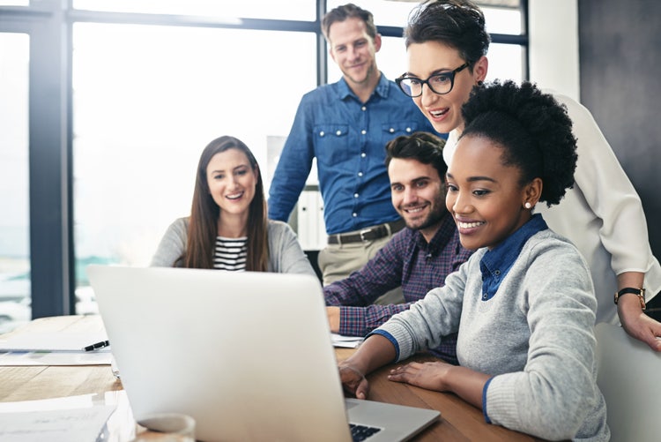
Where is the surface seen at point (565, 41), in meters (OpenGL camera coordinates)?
(1.46, 1.12, -3.61)

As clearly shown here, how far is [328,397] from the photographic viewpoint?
2.16 ft

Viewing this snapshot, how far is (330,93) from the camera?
2912 millimetres

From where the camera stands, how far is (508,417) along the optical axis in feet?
2.68

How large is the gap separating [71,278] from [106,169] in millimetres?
674

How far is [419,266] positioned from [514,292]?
34.4 inches

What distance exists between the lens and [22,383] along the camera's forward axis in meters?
1.15

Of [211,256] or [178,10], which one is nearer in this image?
[211,256]

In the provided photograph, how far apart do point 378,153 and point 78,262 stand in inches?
76.8

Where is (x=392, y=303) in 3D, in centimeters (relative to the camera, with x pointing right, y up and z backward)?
(24, -31, -222)

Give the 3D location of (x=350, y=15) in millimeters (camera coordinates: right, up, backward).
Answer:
(91, 945, -2664)

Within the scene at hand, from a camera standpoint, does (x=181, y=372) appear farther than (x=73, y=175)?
No

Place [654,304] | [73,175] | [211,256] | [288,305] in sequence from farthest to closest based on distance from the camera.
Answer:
[73,175] → [654,304] → [211,256] → [288,305]

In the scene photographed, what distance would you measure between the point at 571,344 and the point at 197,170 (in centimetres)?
174

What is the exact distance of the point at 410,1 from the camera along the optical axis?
371cm

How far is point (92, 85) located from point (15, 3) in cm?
61

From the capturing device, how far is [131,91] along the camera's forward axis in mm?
3471

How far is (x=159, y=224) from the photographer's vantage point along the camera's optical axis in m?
3.54

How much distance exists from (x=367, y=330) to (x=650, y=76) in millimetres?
2152

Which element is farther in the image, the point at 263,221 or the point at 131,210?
the point at 131,210

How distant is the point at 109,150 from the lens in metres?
3.46

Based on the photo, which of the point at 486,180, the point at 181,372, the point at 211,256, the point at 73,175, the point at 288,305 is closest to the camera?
the point at 288,305

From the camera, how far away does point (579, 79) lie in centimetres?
354
